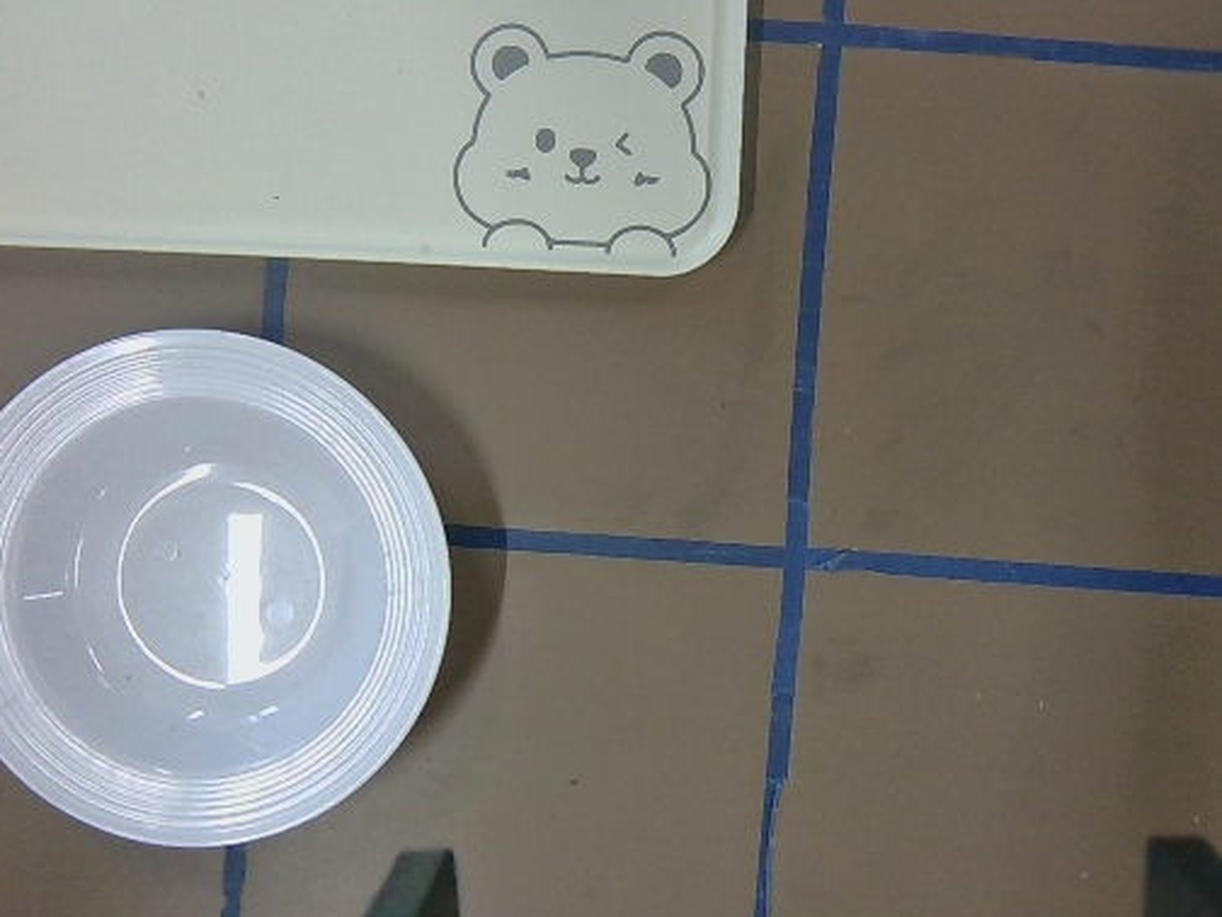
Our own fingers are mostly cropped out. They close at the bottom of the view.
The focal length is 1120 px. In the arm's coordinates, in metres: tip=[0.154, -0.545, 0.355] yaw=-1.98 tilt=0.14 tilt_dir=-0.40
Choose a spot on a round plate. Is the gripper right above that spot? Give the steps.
Round plate: pixel (190, 561)
Going straight down, the gripper lands at: (742, 623)
Offset right in the image ≈ -0.252 m
Offset up in the image ≈ 0.033 m
Image right, in the arm's axes = (cos(yaw), sin(yaw)) = (cos(-1.98), sin(-1.98)) = (-0.398, -0.917)
Image up, in the arm's axes = (-sin(yaw), cos(yaw)) = (0.917, -0.398)
Move = offset right * image right + offset up * image up = -0.252 * (-0.398, -0.917) + 0.033 * (0.917, -0.398) = (0.131, 0.218) m
Target = tip + move = (0.154, -0.545) + (0.131, 0.218) = (0.285, -0.327) m
Distance to move = sqrt(0.131^2 + 0.218^2) = 0.254 m
Lined up (within 0.02 m)? 0.254 >= 0.02, so no
